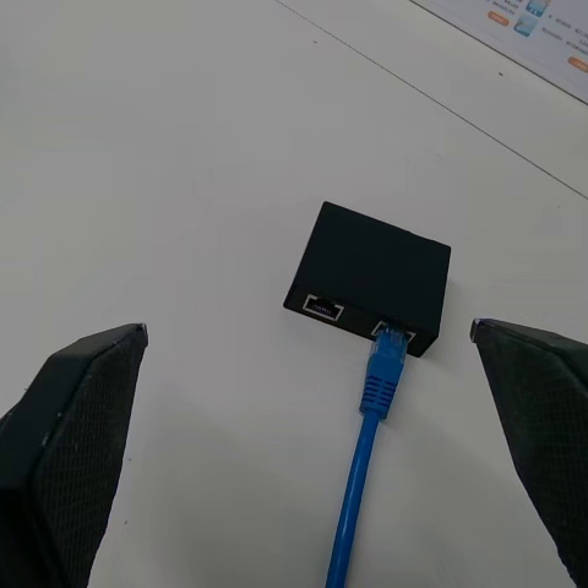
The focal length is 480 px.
How wide is the small black box from the gripper's point of view?
A: 16 mm
B: 30 mm
C: 54 mm
=> C
Estimate depth: the small black box.
A: 179 mm
B: 102 mm
C: 314 mm
=> A
